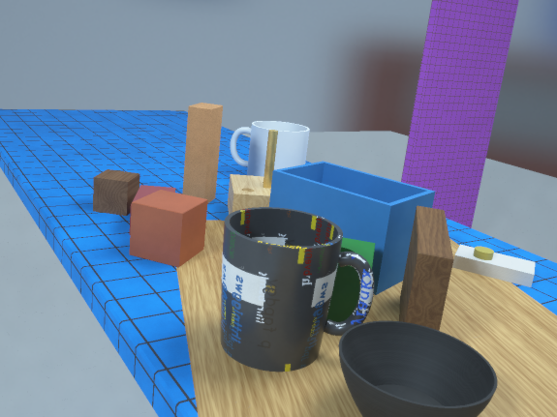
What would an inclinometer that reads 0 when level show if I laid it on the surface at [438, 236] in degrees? 0
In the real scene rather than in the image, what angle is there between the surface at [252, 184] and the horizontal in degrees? 1
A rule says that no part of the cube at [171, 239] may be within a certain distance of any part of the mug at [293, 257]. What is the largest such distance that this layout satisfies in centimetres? 11
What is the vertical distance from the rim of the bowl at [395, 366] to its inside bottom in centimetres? 4
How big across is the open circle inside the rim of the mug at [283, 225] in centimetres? 8
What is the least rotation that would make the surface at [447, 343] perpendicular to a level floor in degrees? 14
